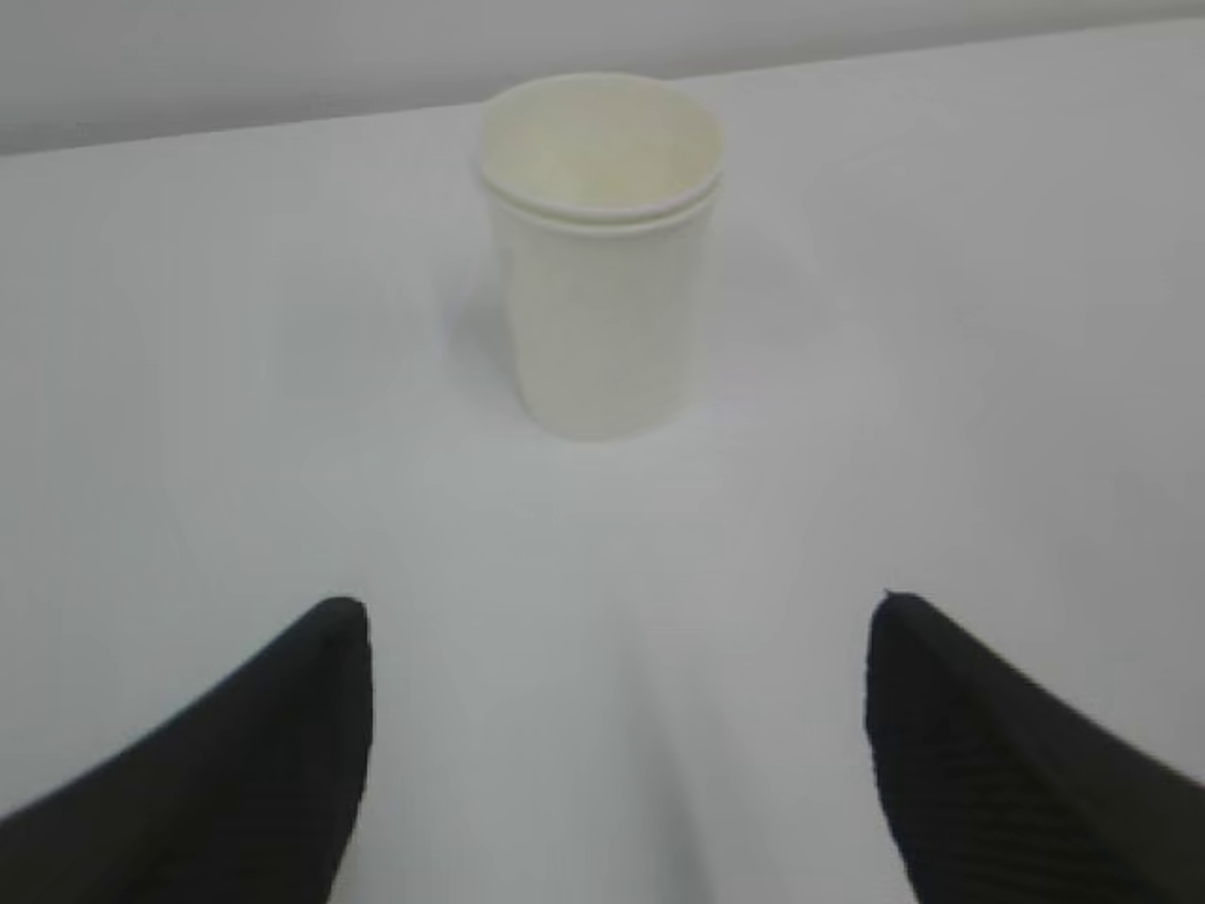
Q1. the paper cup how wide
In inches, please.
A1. 2.1

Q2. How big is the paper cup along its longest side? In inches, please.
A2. 4.2

